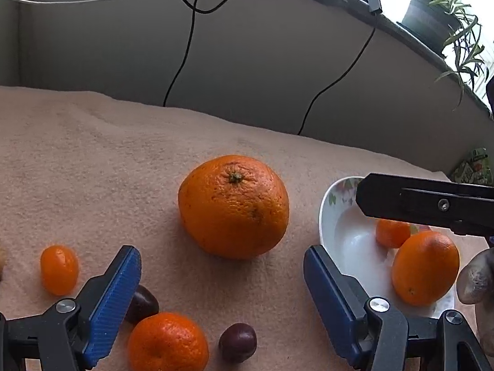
* **width across the orange @ (231, 200):** 0.069m.
* **the orange @ (231, 200) z distance from camera:** 0.159m.
* **the dark fruit @ (239, 342) distance from lens:** 0.131m.
